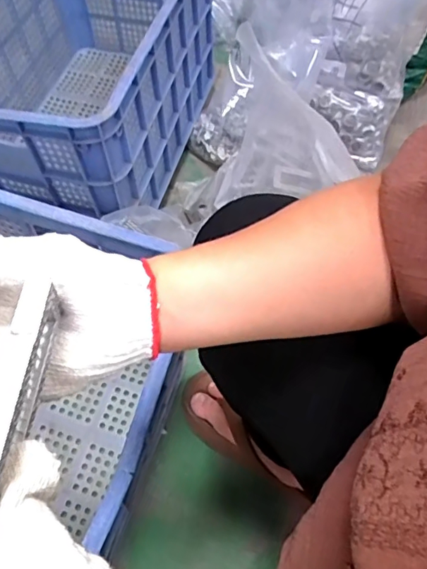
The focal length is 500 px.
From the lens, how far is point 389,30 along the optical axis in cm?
95.5

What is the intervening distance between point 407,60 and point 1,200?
34.03 inches

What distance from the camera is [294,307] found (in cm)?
30.5

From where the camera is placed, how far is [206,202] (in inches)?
33.64

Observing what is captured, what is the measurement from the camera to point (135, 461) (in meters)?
0.45

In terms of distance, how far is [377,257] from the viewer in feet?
0.99

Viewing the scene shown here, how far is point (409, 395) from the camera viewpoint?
228mm

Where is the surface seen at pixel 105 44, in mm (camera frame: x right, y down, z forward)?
(-235, -522, 1064)

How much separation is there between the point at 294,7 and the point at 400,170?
30.57 inches

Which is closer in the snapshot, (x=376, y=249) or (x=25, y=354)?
(x=25, y=354)

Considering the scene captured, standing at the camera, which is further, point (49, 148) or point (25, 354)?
point (49, 148)

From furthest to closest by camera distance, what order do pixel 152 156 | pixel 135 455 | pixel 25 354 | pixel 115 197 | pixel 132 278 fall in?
pixel 152 156 > pixel 115 197 > pixel 135 455 > pixel 132 278 > pixel 25 354

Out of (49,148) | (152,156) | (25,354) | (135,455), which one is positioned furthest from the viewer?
(152,156)

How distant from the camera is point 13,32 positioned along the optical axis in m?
0.88

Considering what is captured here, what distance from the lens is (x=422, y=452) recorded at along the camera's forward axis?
210 mm

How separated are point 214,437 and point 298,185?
1.285 feet

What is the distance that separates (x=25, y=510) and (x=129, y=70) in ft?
1.85

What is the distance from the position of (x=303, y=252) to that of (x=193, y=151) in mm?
733

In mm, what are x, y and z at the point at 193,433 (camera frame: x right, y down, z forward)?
(-30, 217, 733)

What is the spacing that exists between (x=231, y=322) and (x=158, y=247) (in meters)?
0.27

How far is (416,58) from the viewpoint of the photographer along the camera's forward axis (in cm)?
104.0

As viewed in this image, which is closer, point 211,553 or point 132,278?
point 132,278

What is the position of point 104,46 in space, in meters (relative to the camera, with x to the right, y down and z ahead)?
(-0.237, -0.519, 1.069)
